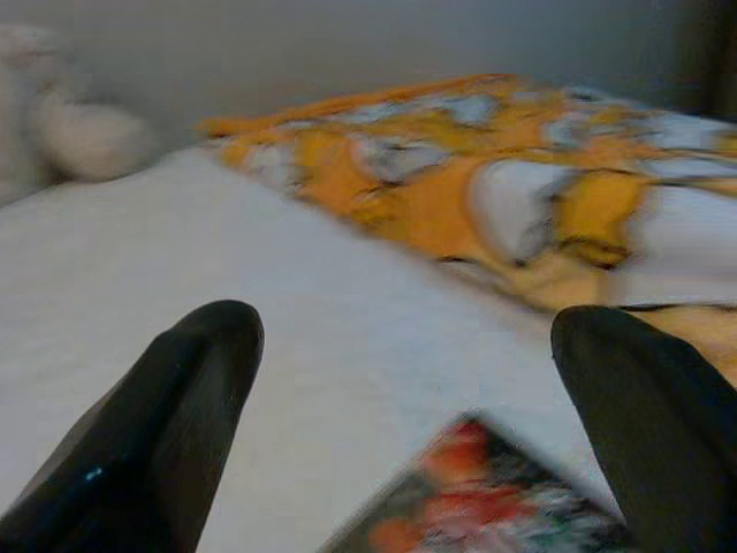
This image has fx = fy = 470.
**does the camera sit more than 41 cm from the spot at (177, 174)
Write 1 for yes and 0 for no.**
1

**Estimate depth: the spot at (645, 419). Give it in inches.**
Estimated at 2.8 in.

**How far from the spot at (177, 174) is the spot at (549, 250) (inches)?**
That's roughly 30.4 in.

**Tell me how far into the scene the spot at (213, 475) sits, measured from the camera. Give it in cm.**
Its depth is about 7.8 cm.

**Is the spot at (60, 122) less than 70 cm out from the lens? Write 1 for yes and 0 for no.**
0

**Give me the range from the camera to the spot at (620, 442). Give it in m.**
About 0.080 m.

